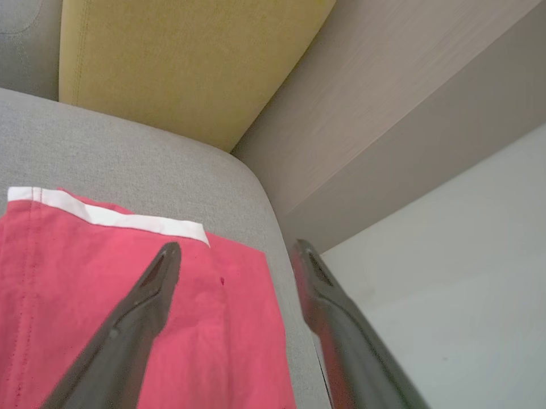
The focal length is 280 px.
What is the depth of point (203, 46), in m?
0.348
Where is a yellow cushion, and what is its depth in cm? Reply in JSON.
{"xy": [177, 64], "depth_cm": 36.1}
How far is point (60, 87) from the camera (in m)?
0.411
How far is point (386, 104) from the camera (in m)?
0.311
